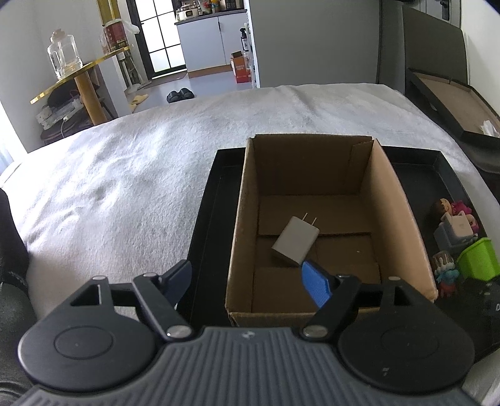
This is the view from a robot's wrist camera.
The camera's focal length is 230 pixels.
Across, is the white plug-in charger seen at 292,245 bigger than 8cm?
no
Is it the white plug-in charger seen at 292,245 or the cardboard box seen at 341,179 that's closer to the camera?
the white plug-in charger
In this picture, how far from the camera is the black tray seen at 426,175?
29.8cm
